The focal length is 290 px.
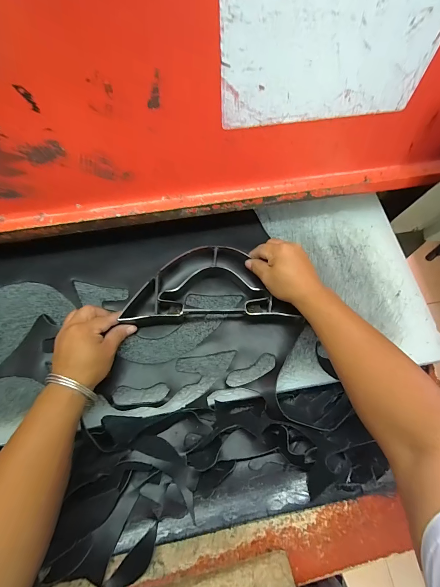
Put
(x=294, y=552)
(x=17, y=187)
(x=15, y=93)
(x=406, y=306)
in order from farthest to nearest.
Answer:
(x=406, y=306) > (x=17, y=187) > (x=294, y=552) > (x=15, y=93)

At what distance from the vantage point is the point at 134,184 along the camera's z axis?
427 millimetres

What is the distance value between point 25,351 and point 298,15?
0.512 meters

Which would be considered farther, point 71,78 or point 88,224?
point 88,224

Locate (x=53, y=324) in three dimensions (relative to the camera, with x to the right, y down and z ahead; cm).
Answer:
(-24.1, 4.8, 44.4)

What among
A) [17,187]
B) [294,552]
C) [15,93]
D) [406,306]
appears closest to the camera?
[15,93]

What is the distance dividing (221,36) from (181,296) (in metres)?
0.313

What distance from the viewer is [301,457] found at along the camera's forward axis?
0.361 meters

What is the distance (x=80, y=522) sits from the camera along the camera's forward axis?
350mm

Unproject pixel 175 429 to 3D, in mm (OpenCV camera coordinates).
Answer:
(-61, 195, 407)

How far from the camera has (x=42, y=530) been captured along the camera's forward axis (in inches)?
11.18

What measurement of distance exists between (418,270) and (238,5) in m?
1.738

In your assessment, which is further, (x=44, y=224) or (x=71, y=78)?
(x=44, y=224)

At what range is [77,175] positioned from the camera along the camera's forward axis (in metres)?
0.399

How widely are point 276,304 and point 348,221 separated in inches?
8.97

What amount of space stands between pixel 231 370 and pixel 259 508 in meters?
0.176

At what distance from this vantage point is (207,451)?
15.68 inches

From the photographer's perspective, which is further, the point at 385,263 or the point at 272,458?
the point at 385,263

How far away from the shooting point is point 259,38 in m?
0.293

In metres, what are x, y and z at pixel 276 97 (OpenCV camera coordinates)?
(0.068, -0.225, 0.345)

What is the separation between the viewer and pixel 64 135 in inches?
13.81

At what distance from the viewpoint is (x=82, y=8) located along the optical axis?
0.839ft

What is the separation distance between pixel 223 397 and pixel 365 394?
184mm
